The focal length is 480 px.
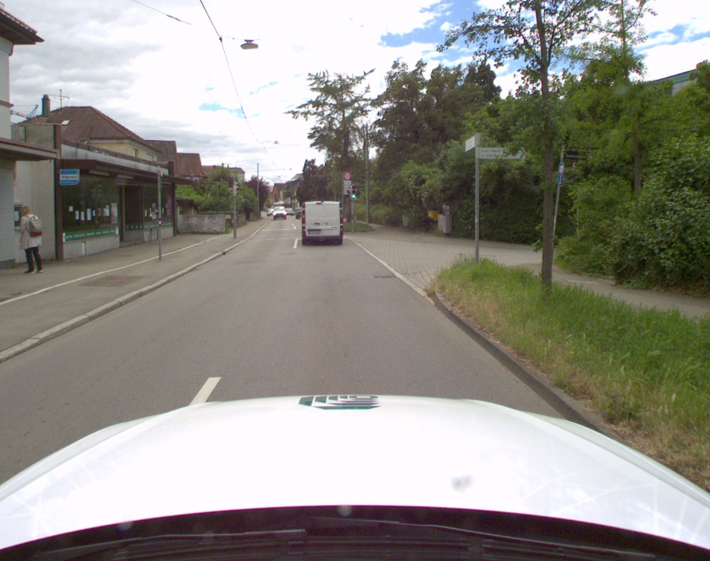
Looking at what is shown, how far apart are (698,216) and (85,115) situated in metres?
43.7

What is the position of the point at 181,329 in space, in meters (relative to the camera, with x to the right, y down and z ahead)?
(-2.47, 0.66, 6.90)

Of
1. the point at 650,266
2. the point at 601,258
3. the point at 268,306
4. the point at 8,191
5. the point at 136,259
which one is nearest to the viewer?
the point at 268,306

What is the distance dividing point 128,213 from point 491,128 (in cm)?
2184

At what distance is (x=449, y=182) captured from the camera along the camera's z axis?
25113mm

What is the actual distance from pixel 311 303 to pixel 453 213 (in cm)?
2145

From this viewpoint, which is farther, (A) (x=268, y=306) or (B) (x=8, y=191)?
(B) (x=8, y=191)

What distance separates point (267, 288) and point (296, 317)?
2975mm

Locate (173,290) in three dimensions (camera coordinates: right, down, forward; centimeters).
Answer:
(-402, 21, 1062)

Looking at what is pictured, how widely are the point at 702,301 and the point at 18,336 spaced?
10090mm

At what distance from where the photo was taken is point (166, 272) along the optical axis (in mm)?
13123

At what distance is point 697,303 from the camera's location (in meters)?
7.97

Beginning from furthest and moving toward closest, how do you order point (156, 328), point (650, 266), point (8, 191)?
point (8, 191)
point (650, 266)
point (156, 328)

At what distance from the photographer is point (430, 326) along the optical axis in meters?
6.70

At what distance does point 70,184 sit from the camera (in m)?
15.2

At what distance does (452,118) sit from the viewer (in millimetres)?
34128

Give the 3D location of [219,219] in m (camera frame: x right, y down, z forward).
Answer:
(-9.13, -4.10, 31.81)

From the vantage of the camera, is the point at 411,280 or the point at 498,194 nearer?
the point at 411,280

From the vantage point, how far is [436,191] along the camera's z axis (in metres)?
27.6

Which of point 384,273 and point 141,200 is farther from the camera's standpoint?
point 141,200

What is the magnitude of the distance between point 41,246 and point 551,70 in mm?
12632

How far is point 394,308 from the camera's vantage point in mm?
7883

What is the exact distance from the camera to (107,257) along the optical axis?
1712 centimetres
